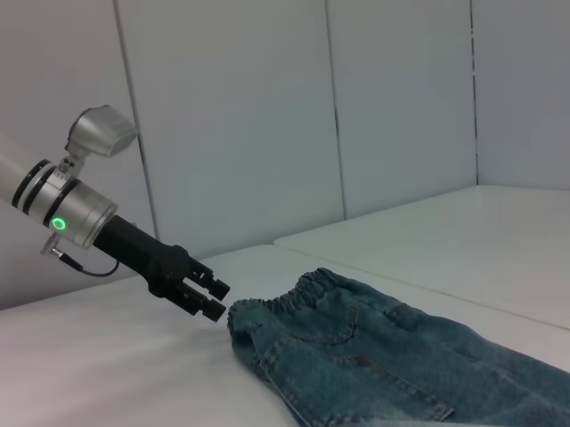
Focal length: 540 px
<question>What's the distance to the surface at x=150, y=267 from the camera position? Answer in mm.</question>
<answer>543 millimeters.</answer>
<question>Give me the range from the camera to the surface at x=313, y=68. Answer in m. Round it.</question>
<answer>1.03 meters.</answer>
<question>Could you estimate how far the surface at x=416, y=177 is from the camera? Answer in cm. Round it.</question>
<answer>120 centimeters.</answer>
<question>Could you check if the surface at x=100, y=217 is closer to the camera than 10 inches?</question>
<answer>Nope.</answer>
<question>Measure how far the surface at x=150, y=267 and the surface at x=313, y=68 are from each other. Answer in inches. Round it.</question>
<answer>24 inches.</answer>
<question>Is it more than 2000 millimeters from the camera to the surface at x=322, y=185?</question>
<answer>Nope.</answer>
